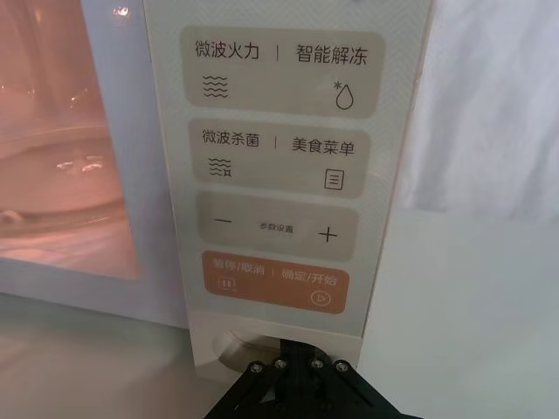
Do you think the button at (234, 345) or the panel at (279, 175) is closer to the camera?
The panel.
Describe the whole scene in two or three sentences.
A pale microwave control panel with Chinese labels fills the middle of the view, with three beige button pads above an orange one. To the left is a window with a warm glow behind it, and to the right is a plain white area. A black gripper reaches in from the bottom edge, in front of the lower end of the panel.
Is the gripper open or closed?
It looks closed.
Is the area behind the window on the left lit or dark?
It is lit with a warm, pinkish-orange glow.
